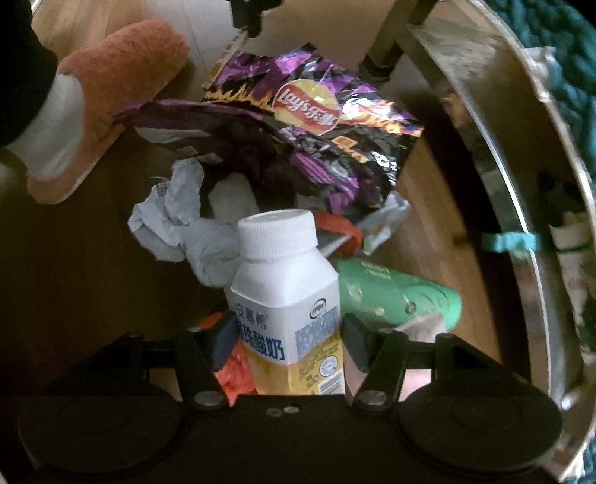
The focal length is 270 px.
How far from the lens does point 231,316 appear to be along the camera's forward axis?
0.402ft

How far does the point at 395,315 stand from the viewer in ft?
0.75

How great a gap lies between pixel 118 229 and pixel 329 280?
24.8 cm

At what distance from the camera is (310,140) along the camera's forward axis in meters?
0.15

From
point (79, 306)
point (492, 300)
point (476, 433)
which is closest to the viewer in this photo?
point (476, 433)

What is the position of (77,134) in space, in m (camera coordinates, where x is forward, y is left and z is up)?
(0.207, 0.229, 0.124)

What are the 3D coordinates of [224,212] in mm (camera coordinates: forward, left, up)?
(257, 65, 37)

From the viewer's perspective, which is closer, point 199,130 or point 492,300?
point 199,130

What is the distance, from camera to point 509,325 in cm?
29.7

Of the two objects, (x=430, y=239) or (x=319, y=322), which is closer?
(x=319, y=322)

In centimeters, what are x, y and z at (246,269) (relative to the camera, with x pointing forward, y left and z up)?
(11.0, 1.9, -0.7)

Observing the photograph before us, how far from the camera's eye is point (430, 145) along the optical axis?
318 millimetres

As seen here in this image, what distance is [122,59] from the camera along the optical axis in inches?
7.87

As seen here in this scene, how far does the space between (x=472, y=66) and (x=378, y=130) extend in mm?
152

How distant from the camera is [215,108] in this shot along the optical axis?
15.0 cm

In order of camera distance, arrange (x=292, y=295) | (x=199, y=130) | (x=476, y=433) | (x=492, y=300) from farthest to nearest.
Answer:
(x=492, y=300)
(x=199, y=130)
(x=292, y=295)
(x=476, y=433)

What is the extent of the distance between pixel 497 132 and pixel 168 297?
0.37 meters

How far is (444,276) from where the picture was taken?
11.63 inches

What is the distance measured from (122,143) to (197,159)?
12.2 cm

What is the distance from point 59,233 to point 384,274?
359 mm

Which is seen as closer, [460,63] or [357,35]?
[460,63]

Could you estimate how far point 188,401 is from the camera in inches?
2.11

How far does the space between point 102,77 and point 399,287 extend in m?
0.36
